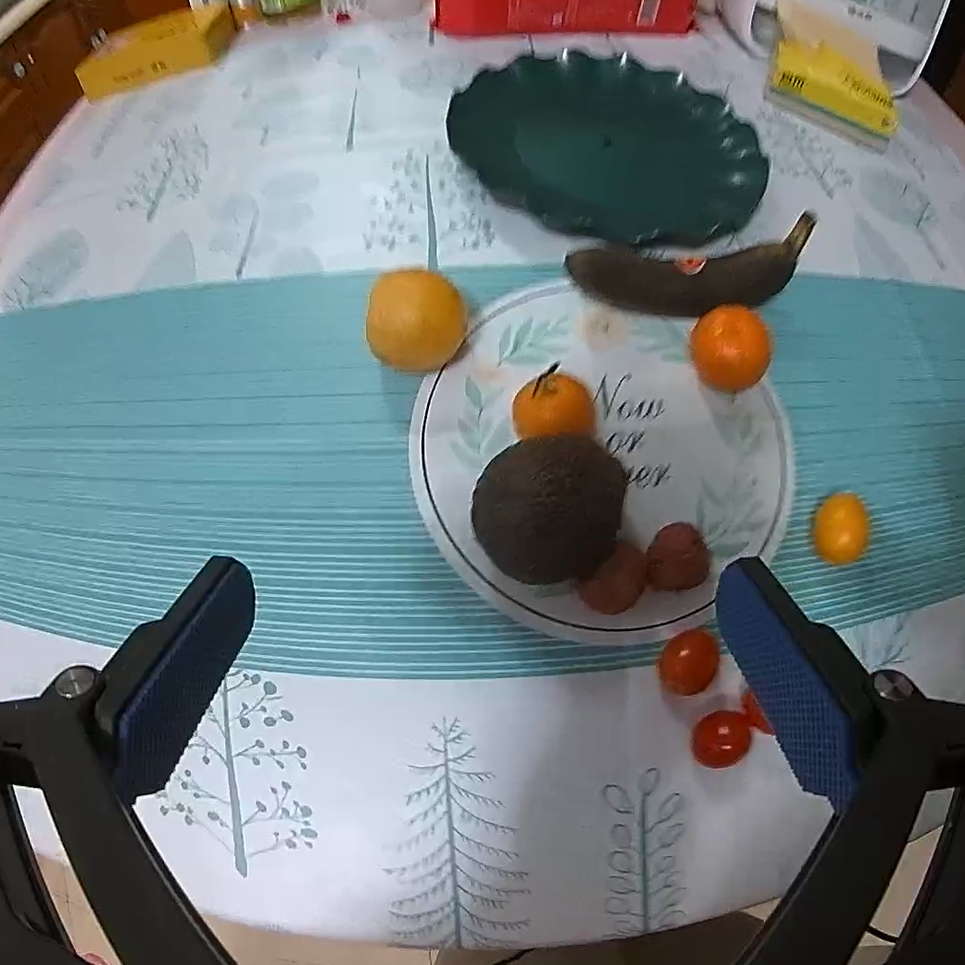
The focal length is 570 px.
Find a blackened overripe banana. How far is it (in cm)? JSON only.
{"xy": [629, 279], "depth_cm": 28.9}
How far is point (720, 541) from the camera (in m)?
0.253
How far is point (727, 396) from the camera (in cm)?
29.0
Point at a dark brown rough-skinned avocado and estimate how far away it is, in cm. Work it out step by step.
Position in the image: (547, 501)
Endpoints: (471, 509), (622, 509)
Apparent size = 622 - 471 = 151 px
Actual size ≈ 6.0 cm
Distance = focal length × actual size / apparent size = 570 × 6.0 / 151 = 22.6 cm
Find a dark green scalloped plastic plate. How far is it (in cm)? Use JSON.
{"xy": [603, 147], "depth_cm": 38.2}
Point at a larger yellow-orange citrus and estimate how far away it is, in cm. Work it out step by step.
Position in the image: (414, 314)
Endpoints: (416, 269), (416, 372)
Apparent size = 372 - 269 = 103 px
Actual size ≈ 5.0 cm
Distance = focal length × actual size / apparent size = 570 × 5.0 / 103 = 27.7 cm
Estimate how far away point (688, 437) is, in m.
0.279
